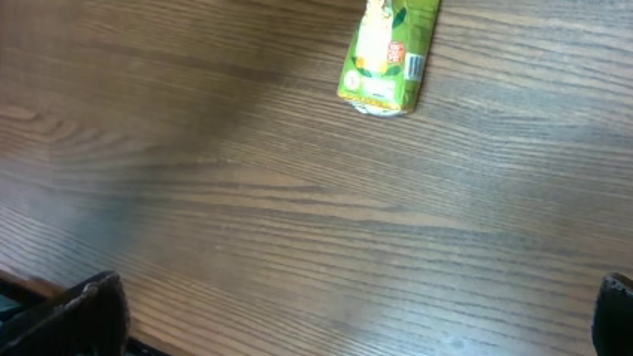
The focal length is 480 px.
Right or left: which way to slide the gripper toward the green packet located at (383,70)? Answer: right
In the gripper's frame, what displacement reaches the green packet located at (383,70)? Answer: 1.7 centimetres to the right; 4.1 centimetres down; 26.5 centimetres forward
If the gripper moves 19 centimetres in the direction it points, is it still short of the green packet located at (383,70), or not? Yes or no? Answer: yes
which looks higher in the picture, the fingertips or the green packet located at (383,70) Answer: the green packet located at (383,70)
